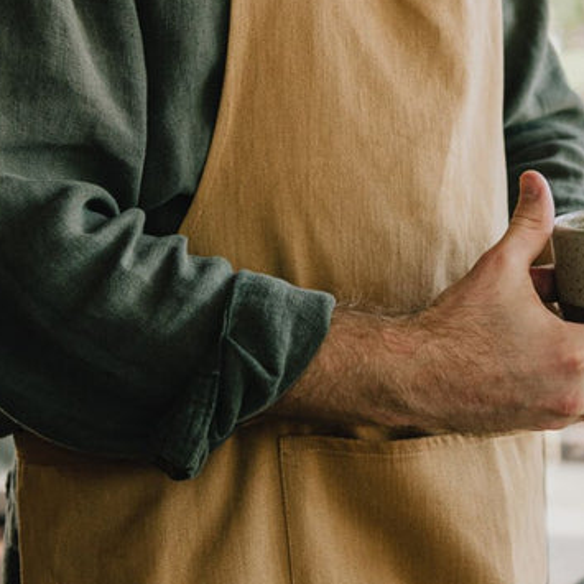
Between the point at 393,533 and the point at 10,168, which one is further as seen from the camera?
the point at 393,533

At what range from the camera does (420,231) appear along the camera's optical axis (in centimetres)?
106

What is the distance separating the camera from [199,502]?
101 centimetres

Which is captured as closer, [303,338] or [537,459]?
[303,338]

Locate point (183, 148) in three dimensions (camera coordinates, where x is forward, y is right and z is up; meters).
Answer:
(0.98, -0.08, 0.11)

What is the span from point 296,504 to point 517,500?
23 cm

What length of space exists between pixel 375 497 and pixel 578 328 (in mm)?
230

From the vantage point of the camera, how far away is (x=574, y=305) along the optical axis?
0.99 metres

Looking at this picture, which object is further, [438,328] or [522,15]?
[522,15]

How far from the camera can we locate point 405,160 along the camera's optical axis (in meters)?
1.05

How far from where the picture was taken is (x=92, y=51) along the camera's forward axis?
3.05 ft

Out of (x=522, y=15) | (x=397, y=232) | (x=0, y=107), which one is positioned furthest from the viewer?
(x=522, y=15)

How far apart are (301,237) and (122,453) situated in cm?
22

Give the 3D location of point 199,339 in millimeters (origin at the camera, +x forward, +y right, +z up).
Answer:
(900, -65, -33)

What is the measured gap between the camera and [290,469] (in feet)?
3.35

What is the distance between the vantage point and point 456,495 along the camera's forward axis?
42.3 inches

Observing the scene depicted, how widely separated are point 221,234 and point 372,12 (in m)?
0.23

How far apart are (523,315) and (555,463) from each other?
6.53 ft

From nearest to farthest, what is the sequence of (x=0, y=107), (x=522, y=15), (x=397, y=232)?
1. (x=0, y=107)
2. (x=397, y=232)
3. (x=522, y=15)

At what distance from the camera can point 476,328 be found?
0.93 metres

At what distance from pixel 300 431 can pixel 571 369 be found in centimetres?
23

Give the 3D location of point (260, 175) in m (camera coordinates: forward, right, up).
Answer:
(1.00, -0.02, 0.09)

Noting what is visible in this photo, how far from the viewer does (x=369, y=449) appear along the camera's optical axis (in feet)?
3.38
